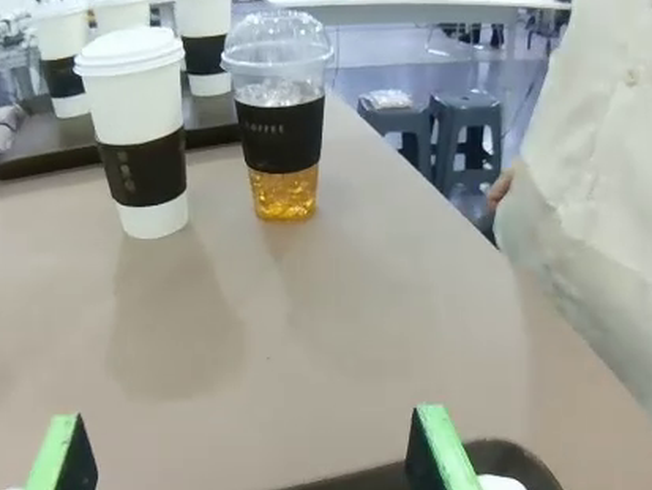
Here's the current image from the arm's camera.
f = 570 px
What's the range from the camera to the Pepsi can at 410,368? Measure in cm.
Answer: I can't find the Pepsi can in this picture.
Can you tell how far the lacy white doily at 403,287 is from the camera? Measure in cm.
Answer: I don't see the lacy white doily anywhere in the frame.
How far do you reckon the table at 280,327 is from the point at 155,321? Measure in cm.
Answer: Just about 8.9 centimeters.
